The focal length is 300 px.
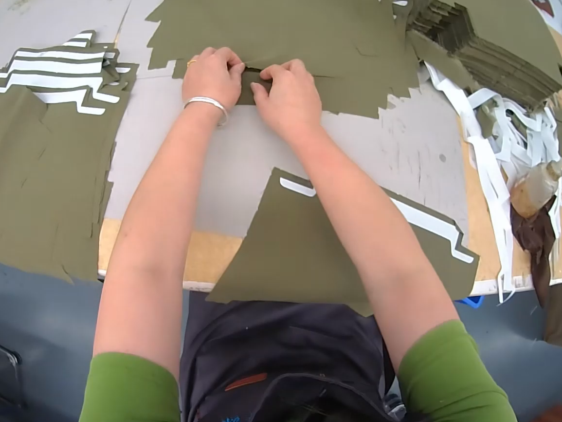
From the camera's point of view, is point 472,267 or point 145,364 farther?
point 472,267

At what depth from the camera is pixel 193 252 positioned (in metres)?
0.371

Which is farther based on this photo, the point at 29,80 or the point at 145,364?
the point at 29,80

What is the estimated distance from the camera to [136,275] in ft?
0.722

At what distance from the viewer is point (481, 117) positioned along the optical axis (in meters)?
0.413

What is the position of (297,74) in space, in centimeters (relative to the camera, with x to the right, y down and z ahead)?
(2.6, -17.1, 35.3)

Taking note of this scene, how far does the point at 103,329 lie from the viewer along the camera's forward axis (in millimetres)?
197

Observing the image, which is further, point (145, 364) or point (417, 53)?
point (417, 53)

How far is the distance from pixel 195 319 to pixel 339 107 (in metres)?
0.435

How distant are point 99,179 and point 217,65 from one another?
0.227 m

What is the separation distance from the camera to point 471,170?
1.402 ft

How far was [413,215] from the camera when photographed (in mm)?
395

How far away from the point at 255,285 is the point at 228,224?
88 mm

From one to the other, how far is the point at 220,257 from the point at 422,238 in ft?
0.915

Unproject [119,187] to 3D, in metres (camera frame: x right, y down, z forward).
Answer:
(-0.223, -0.032, 0.374)

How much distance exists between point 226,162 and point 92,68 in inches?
11.27

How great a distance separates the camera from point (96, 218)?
0.360 metres

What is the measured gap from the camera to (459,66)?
15.57 inches

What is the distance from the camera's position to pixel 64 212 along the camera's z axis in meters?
0.351

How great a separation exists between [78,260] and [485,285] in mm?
616

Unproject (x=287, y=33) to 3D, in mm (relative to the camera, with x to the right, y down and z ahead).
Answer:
(19, -286, 426)
